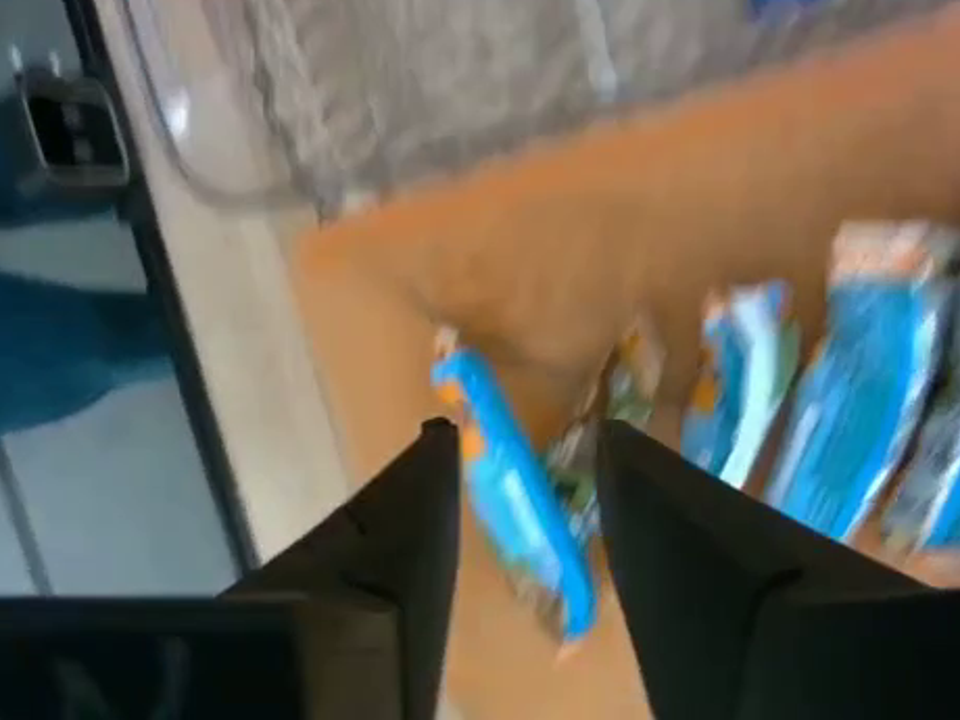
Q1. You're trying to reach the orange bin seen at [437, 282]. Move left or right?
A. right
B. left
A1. B

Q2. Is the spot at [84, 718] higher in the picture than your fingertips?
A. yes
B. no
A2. B

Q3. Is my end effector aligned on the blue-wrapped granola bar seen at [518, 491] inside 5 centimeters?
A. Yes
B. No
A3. B

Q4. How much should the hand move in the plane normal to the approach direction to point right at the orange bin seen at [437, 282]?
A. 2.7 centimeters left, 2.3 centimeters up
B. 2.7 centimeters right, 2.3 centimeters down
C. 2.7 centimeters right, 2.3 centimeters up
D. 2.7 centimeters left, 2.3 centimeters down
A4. D

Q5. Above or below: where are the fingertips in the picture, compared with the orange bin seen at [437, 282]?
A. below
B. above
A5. A

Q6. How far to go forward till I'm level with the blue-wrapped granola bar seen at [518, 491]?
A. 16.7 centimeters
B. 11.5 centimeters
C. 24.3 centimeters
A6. B

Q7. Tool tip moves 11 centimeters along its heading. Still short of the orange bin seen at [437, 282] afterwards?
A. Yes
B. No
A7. A

